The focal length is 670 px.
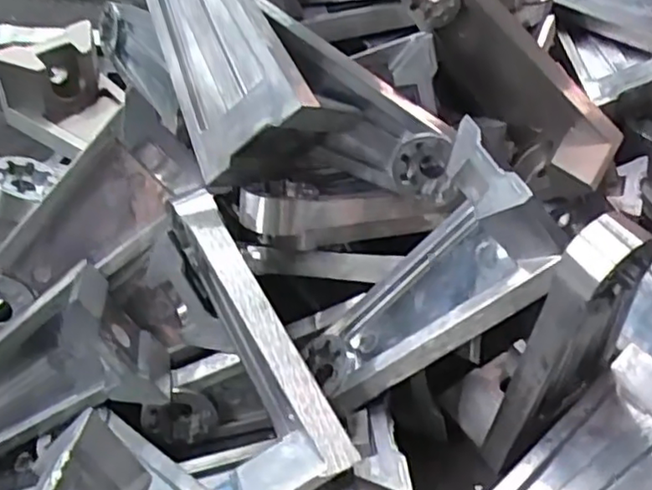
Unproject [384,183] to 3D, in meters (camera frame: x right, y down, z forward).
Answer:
(0.019, -0.020, 0.221)

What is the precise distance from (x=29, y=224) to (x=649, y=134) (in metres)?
0.260

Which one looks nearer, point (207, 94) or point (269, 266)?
point (207, 94)

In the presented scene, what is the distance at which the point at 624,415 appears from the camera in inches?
7.75

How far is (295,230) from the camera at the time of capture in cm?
20.4

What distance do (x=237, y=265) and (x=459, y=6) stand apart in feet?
0.384

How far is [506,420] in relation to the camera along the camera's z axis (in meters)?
0.198

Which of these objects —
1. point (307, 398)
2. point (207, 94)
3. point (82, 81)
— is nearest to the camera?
point (307, 398)

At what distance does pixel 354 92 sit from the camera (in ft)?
0.686

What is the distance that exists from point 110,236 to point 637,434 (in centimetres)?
17.8

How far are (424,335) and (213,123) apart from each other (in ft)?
0.294

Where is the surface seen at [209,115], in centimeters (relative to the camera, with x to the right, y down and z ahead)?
(-3.5, -4.0, 20.5)

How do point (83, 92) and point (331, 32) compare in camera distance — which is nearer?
point (331, 32)

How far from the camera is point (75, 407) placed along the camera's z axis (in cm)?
22.8

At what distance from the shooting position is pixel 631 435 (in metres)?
0.192

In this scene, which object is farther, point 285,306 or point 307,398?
point 285,306

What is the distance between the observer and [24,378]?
0.224m

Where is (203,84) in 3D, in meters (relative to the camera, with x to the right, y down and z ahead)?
(-0.037, -0.049, 0.207)

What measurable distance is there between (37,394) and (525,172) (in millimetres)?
190

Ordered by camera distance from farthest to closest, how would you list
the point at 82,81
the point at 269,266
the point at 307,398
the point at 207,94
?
the point at 82,81, the point at 269,266, the point at 207,94, the point at 307,398

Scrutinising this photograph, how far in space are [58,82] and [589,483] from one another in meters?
0.246

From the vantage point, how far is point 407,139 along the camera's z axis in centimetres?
21.0

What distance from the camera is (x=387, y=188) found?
22.1 cm
